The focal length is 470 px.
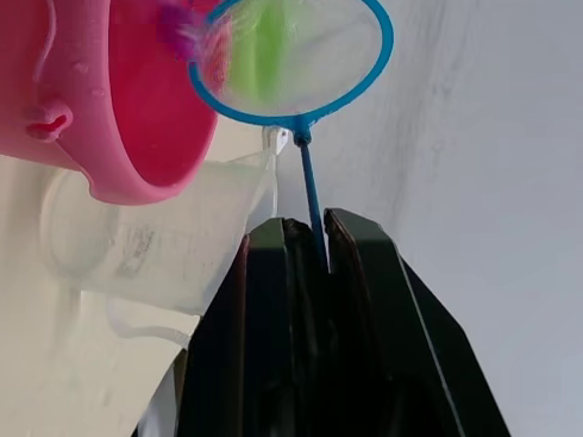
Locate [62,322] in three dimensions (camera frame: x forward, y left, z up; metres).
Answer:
(0.274, 0.137, -0.062)

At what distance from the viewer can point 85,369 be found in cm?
30.9

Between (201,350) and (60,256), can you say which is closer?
(201,350)

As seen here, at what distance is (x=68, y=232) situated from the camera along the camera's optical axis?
253 millimetres

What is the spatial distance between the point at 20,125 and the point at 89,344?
22.3 centimetres

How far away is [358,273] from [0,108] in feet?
0.367

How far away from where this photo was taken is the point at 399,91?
2.307 feet

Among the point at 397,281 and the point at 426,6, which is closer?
the point at 397,281

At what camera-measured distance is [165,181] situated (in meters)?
0.169

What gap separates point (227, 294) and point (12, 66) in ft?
0.303

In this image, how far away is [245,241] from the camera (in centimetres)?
7.8

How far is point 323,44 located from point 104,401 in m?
0.303

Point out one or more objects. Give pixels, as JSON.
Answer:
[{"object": "pinkish blob", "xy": [177, 26]}]

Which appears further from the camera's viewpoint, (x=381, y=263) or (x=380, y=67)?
(x=380, y=67)

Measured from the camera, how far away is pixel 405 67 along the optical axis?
0.686 m

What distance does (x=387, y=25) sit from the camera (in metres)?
0.174

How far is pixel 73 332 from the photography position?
11.29 inches

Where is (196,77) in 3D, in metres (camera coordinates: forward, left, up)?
(0.139, 0.029, 0.043)
